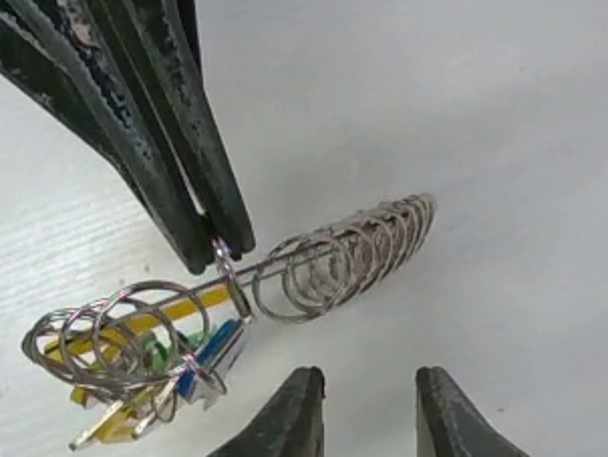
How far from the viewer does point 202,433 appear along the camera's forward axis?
27.5cm

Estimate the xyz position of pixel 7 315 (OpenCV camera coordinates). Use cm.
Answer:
(-10.5, 3.1, 28.8)

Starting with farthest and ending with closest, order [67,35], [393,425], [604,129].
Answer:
1. [604,129]
2. [393,425]
3. [67,35]

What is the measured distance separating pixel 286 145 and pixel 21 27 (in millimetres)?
163

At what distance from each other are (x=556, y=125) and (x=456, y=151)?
40 millimetres

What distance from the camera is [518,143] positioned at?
29.4 centimetres

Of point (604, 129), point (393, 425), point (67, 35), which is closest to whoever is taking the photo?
point (67, 35)

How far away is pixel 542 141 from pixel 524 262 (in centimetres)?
4.7

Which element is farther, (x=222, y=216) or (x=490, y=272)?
(x=490, y=272)

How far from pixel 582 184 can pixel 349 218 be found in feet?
0.293

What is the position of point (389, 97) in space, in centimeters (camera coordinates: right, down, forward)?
(3.3, -4.9, 30.0)

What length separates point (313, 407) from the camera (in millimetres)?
122

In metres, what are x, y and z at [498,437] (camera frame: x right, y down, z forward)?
(0.026, 0.028, 0.102)

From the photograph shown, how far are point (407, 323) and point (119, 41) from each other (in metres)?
0.180

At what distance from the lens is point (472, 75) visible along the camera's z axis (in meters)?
0.301

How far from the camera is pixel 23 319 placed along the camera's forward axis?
28.7 centimetres

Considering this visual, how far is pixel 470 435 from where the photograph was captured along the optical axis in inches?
4.04

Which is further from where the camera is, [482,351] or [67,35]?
[482,351]

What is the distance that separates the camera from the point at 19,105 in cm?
30.7

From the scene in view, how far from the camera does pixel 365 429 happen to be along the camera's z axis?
272 millimetres

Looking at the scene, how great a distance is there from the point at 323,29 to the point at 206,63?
0.152 feet

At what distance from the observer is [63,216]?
0.296m
